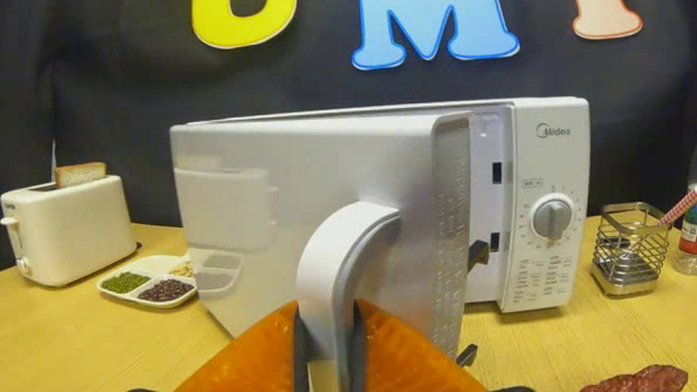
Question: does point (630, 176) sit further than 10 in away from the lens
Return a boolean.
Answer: true

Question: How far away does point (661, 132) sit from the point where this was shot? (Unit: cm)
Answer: 56 cm

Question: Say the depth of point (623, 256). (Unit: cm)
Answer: 35 cm

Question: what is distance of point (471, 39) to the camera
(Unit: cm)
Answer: 67 cm

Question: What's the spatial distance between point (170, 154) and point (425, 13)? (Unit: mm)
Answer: 669 mm

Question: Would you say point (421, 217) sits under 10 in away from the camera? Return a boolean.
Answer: true

